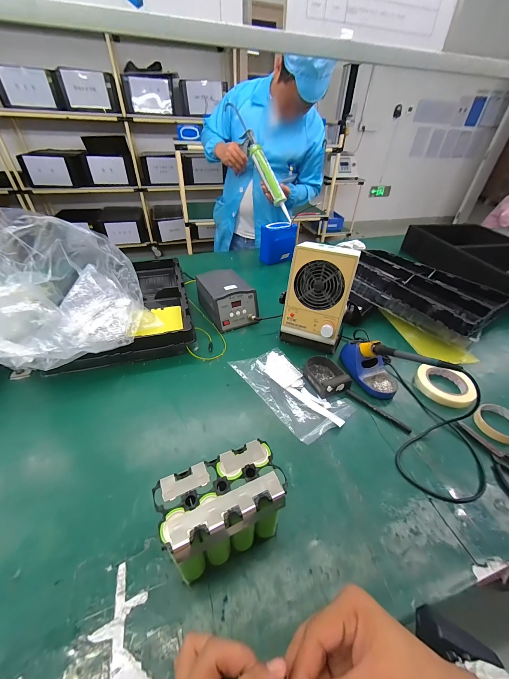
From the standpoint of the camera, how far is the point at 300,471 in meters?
0.438

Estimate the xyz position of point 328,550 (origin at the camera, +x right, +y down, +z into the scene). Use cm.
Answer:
(10.0, 28.5, 35.4)

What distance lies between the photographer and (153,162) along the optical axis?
2164 millimetres

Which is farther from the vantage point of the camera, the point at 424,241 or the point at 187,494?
the point at 424,241

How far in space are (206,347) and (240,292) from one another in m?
0.175

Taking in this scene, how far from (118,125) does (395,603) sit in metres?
2.888

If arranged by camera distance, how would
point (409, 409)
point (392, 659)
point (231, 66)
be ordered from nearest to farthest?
point (392, 659), point (409, 409), point (231, 66)

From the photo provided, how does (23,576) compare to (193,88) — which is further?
(193,88)

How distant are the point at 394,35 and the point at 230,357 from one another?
64.3 centimetres

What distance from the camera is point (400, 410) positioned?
1.788 feet

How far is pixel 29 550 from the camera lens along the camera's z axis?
13.63 inches

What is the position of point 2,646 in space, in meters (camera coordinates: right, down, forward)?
(-0.272, 0.331, 0.281)

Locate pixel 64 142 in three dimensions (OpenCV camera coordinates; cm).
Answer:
(-147.5, -152.7, 202.9)

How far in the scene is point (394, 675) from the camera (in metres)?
0.180

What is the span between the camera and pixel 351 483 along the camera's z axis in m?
0.423

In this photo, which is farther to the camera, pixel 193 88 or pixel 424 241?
pixel 193 88

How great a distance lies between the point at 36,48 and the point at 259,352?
2511 millimetres

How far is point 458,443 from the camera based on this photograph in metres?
0.487

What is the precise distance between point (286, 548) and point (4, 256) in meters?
0.659

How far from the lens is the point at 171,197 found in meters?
2.352

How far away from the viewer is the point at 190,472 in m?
0.298

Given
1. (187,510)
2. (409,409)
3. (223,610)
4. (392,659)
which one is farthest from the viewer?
(409,409)

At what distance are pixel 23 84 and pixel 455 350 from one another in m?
2.872
